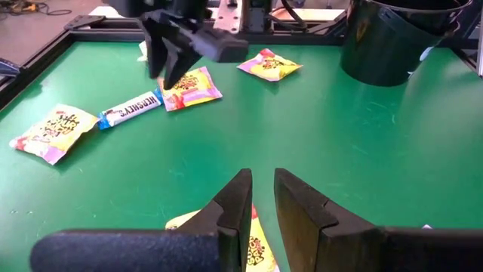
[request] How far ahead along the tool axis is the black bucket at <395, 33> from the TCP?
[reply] 23.3 cm.
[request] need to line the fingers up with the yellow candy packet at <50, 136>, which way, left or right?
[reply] Left.
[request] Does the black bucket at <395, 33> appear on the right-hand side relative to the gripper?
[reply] Yep.
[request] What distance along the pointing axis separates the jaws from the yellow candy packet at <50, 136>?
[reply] 17.6 cm.
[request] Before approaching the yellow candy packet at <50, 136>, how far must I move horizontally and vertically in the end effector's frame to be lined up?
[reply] 24.2 cm to the left, then 4.1 cm down.
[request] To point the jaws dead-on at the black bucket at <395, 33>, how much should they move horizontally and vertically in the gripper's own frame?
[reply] 17.9 cm to the right, then 7.5 cm up.
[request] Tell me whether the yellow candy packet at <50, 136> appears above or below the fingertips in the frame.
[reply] Above.
